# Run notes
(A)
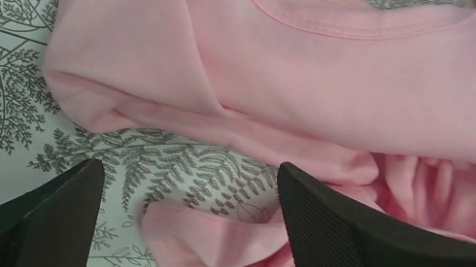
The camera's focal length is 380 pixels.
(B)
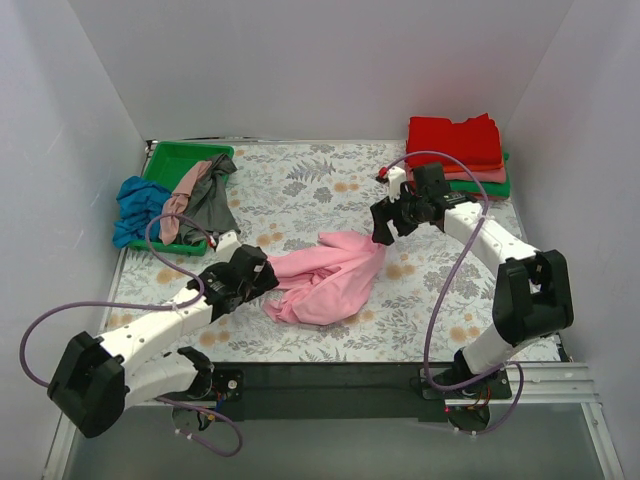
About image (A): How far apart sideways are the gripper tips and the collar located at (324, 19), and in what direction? right 0.060 m
